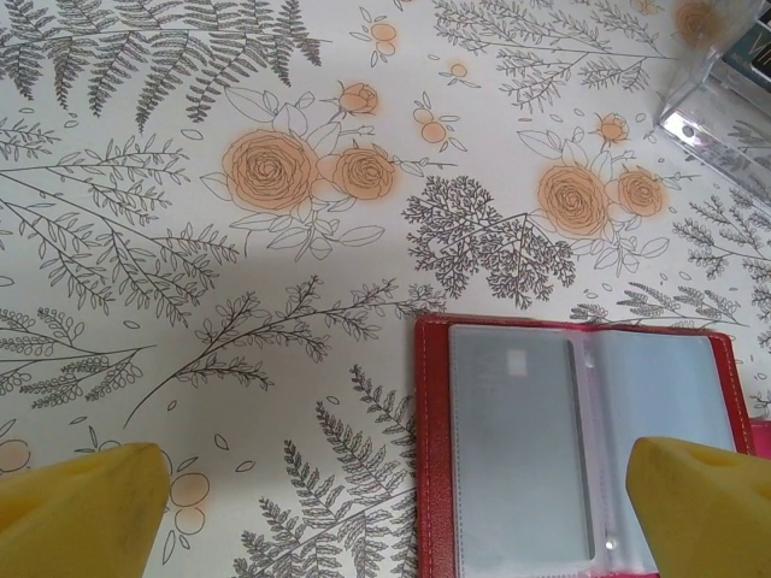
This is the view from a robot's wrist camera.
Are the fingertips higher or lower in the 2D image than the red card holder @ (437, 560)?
higher
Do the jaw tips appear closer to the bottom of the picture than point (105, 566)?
no
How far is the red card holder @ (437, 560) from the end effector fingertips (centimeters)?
10.0
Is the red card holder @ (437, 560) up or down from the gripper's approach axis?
down
